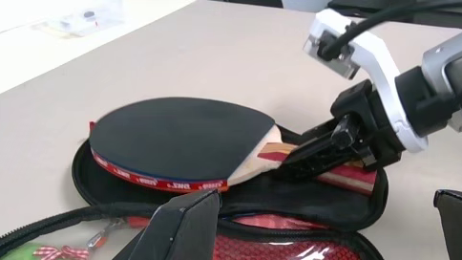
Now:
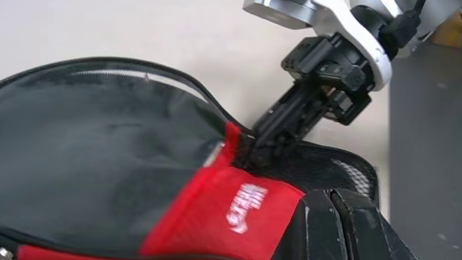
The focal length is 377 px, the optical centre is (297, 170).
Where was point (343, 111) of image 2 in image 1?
moved
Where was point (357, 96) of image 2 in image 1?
moved
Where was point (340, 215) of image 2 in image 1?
on the gripper
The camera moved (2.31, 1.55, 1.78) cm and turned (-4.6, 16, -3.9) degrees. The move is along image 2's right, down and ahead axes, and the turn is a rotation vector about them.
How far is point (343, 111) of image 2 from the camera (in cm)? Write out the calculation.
In image 1: it moved, so can't triangulate
Estimated depth ≈ 26.4 cm
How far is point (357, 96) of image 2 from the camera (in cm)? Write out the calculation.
In image 1: it moved, so can't triangulate
Estimated depth ≈ 25.9 cm
